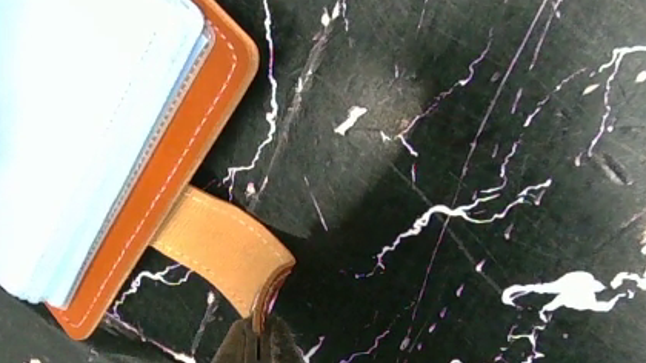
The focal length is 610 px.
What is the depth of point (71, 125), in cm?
14.5
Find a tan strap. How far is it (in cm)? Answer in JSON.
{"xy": [222, 242], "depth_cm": 15.7}
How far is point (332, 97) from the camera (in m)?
0.138
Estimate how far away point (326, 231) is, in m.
0.151
